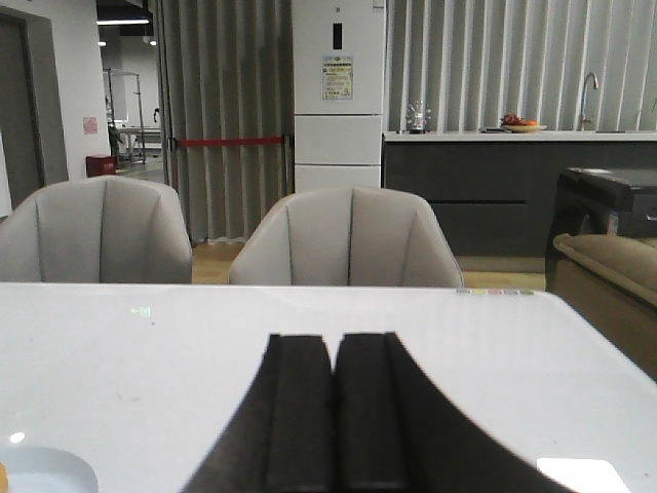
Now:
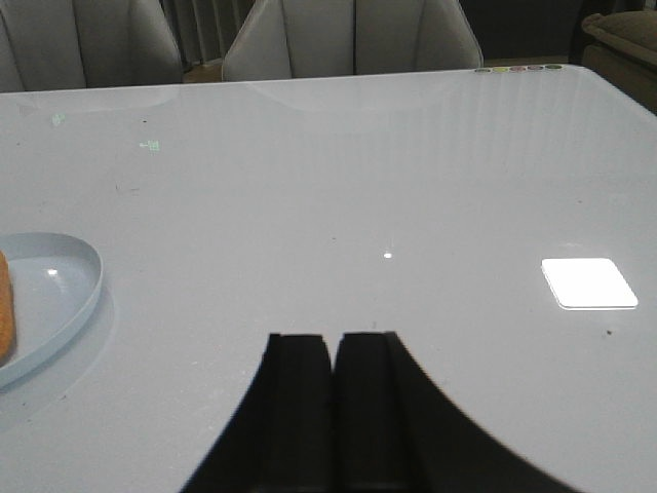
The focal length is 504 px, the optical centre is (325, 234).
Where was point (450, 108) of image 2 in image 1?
[434, 329]
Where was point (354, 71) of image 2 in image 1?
[348, 278]
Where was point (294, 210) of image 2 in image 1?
hidden
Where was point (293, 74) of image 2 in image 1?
[292, 277]
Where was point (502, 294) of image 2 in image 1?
out of view
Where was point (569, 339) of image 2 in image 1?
out of view
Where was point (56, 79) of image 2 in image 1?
[73, 267]
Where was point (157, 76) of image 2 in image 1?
[168, 271]
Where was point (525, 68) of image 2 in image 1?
[501, 292]
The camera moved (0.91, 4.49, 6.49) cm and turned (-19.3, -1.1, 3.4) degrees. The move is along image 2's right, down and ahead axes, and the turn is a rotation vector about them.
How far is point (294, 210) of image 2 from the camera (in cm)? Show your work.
Same point in image 1: hidden, so can't triangulate
Depth ≈ 48.6 cm
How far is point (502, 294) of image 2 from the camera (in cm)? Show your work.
Same point in image 1: out of view, so can't triangulate
Depth ≈ 36.7 cm
